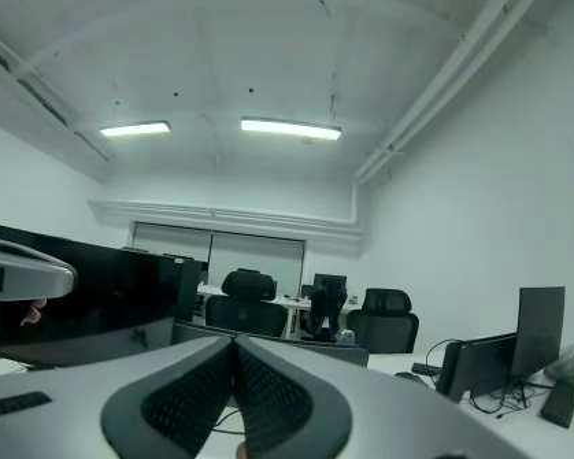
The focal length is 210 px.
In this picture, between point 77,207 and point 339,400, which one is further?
point 77,207

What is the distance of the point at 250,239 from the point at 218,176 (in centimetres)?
134.1

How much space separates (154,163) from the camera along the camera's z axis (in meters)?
3.543

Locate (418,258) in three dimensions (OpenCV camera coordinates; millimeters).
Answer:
(1557, 321, 2322)

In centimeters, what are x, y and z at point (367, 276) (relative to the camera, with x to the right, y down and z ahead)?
(138.0, 76.9, 345.8)

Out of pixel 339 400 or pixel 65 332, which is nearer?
pixel 339 400

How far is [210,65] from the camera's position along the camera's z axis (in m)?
2.010

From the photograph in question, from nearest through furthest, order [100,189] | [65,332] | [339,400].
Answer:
[339,400] < [65,332] < [100,189]

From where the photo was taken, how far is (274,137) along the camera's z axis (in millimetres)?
3311

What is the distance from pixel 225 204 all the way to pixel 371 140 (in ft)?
8.791

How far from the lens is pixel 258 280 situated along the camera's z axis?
4.436 feet

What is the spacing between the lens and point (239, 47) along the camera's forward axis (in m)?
1.838

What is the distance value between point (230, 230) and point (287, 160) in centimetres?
169.0

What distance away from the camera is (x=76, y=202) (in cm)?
264.8

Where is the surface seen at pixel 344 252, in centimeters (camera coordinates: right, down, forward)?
(106.4, 42.1, 383.6)

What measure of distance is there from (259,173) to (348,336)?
3337 millimetres

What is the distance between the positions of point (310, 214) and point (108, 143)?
4353mm

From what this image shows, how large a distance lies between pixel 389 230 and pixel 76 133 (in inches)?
229.60

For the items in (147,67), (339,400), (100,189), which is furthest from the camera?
(100,189)

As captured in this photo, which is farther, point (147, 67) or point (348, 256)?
point (348, 256)

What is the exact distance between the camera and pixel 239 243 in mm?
3875

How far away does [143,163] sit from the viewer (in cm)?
352.2

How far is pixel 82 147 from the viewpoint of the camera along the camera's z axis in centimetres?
263.2
